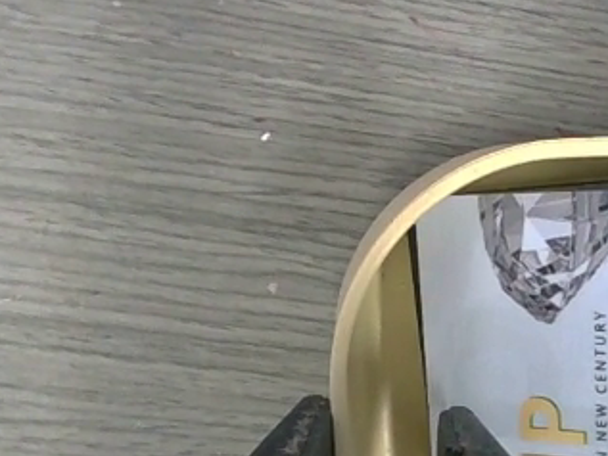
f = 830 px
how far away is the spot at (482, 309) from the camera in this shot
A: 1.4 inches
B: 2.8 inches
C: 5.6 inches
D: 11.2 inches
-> C: 5.6 inches
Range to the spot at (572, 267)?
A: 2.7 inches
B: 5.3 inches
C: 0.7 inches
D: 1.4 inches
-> B: 5.3 inches
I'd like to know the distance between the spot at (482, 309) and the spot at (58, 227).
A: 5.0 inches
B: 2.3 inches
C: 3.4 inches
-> C: 3.4 inches
